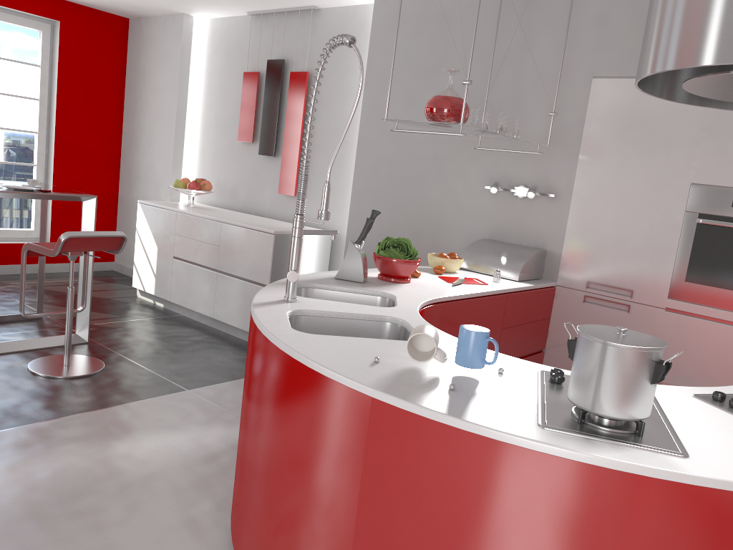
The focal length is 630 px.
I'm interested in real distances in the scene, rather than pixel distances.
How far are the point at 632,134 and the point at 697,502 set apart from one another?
2578 millimetres

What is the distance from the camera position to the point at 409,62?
4267 millimetres

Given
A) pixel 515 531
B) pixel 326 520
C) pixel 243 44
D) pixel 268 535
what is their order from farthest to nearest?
pixel 243 44 → pixel 268 535 → pixel 326 520 → pixel 515 531

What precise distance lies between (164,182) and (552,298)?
160 inches

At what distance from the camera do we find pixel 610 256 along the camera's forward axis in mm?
3472

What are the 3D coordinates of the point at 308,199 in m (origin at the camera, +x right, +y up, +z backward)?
(-0.48, 0.62, -5.23)

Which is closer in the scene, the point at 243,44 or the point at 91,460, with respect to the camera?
the point at 91,460

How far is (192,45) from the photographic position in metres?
6.13

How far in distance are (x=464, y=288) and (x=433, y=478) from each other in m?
1.72

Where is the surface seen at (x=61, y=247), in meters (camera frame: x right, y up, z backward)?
(-1.66, 0.15, -3.46)

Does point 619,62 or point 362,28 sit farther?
point 362,28

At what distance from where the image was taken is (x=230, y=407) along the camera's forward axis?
351 centimetres

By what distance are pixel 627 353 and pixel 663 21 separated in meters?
0.71

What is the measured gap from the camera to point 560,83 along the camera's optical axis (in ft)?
11.8

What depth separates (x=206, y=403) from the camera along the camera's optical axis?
3527 mm

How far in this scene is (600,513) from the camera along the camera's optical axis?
125 centimetres

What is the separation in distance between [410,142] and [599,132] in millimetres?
1276

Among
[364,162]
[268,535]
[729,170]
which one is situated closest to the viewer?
[268,535]

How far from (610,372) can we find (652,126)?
94.7 inches

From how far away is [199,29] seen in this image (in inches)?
238

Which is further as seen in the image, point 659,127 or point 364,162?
point 364,162

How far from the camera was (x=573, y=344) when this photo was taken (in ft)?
4.77

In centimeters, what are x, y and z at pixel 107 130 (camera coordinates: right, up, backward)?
(-265, 148, -650)
